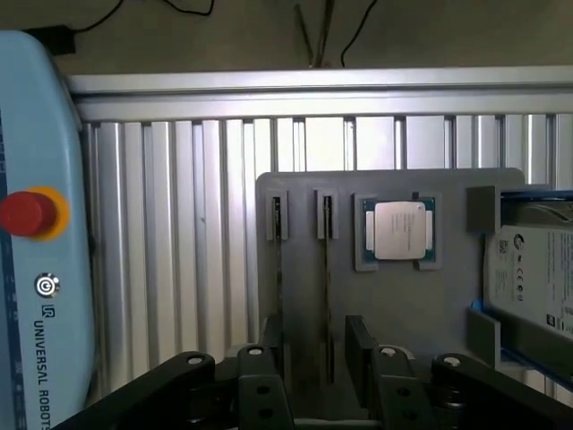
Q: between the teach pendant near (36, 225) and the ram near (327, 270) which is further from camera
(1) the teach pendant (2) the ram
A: (2) the ram
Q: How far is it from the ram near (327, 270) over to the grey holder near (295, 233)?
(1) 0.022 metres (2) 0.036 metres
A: (2) 0.036 metres
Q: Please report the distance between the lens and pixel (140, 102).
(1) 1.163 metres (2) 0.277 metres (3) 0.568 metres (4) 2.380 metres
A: (2) 0.277 metres
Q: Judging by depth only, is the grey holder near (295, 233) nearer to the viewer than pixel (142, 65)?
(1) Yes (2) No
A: (1) Yes
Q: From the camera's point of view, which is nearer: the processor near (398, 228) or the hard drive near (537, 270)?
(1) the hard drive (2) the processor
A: (1) the hard drive
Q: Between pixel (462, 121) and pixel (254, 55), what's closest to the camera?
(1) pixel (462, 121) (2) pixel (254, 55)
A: (1) pixel (462, 121)
